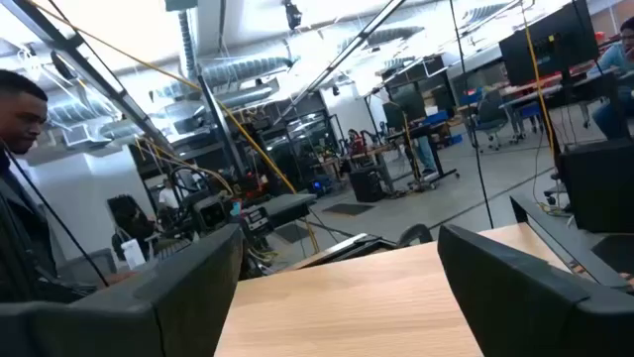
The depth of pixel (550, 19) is 2.24 meters.
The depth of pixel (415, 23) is 5.10 meters.
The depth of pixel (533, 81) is 2.45 meters.
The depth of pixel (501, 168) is 4.51 meters.
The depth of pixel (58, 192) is 4.64 meters.
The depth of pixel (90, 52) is 2.61 meters.
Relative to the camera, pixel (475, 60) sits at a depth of 5.10 meters.
